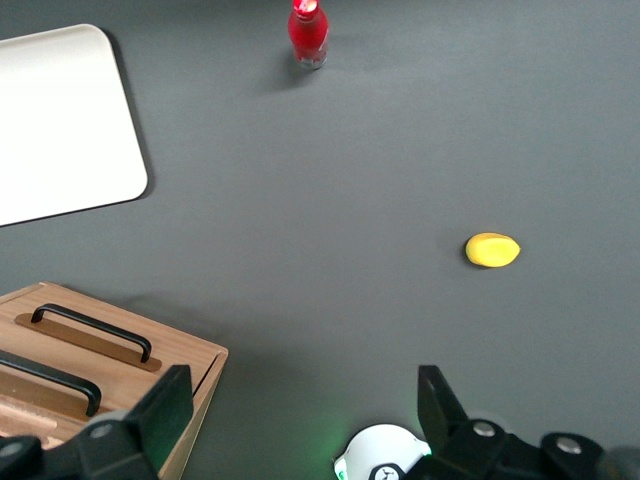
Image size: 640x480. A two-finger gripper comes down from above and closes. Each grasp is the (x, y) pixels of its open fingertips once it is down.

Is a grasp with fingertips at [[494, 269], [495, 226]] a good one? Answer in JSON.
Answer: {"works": true}

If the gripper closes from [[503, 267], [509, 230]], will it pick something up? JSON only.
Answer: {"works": true}

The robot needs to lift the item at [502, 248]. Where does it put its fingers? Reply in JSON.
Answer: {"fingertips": [[488, 269], [491, 227]]}

